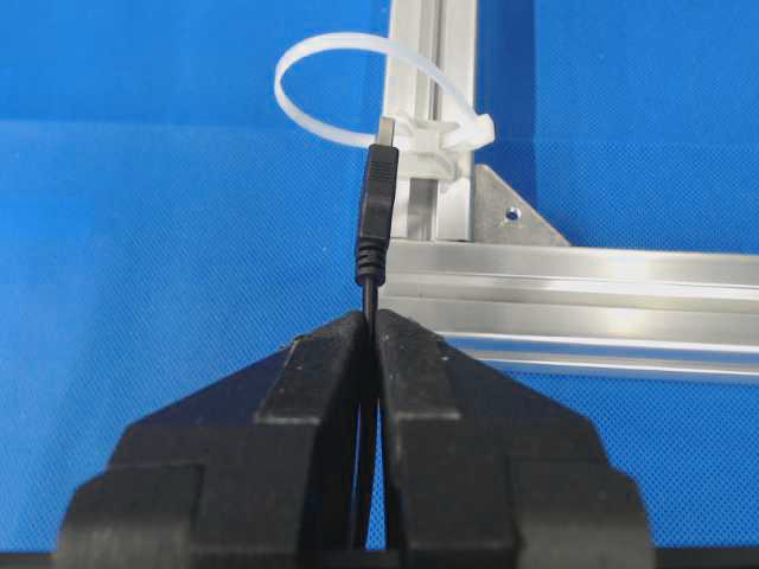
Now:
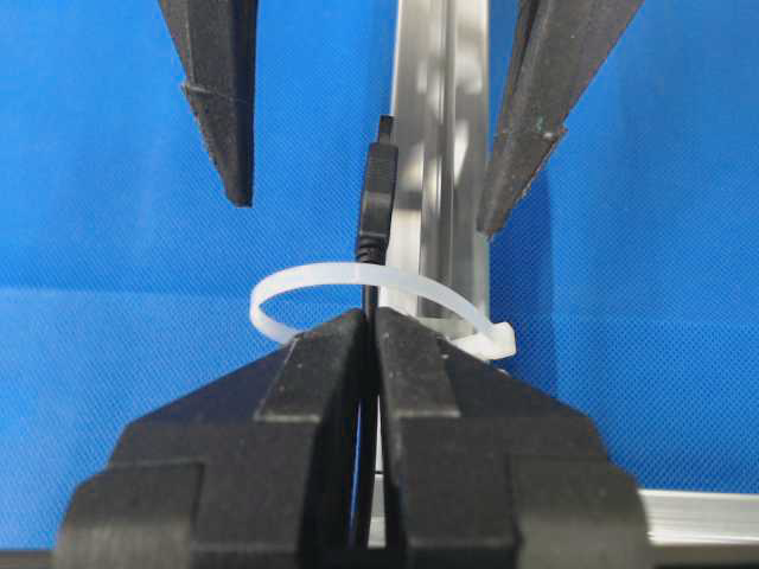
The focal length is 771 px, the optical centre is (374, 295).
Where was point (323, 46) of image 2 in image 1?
out of view
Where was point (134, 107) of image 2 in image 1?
out of view
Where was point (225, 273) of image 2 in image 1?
[255, 109]
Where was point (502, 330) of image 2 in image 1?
[484, 122]
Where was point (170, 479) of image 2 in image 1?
on the gripper
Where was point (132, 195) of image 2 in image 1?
[174, 49]
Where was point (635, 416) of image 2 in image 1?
[601, 217]
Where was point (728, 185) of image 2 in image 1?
[691, 35]
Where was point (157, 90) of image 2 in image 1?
out of view
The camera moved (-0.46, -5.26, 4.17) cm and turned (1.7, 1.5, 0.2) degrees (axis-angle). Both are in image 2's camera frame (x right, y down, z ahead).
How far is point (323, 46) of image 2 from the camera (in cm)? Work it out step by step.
Match in image 1: out of view, so can't triangulate
Depth by eye ≈ 27.8 cm
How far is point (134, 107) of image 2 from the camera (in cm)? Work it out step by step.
Match in image 1: out of view, so can't triangulate
Depth by eye ≈ 27.1 cm
